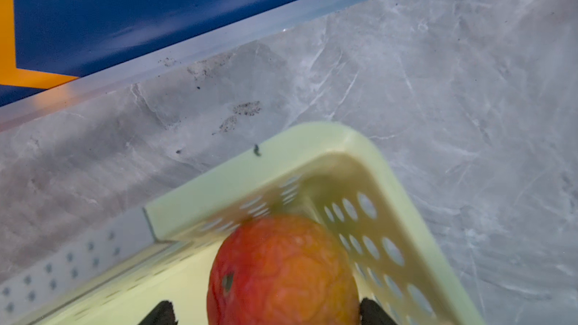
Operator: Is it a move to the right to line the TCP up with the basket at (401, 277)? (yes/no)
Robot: yes
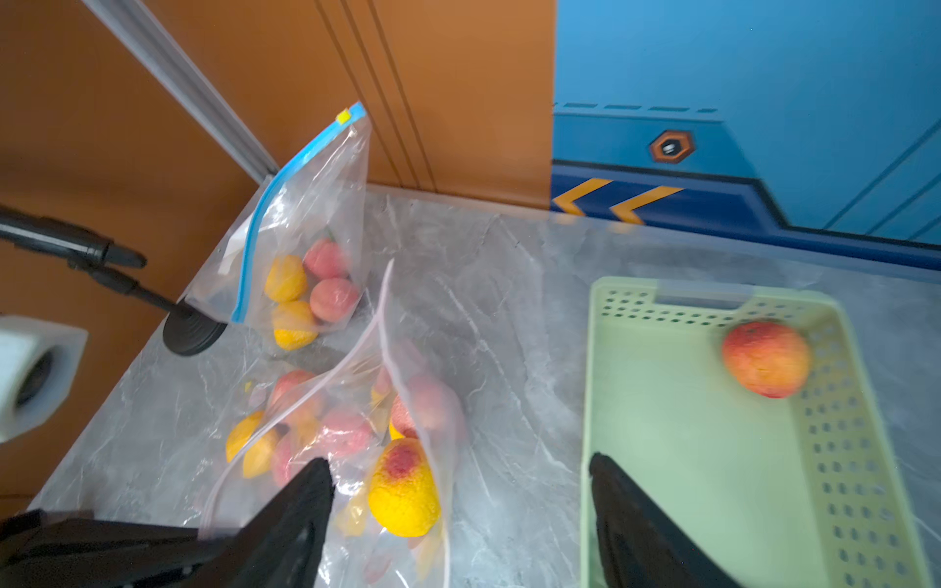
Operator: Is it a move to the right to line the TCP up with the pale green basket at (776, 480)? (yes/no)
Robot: yes
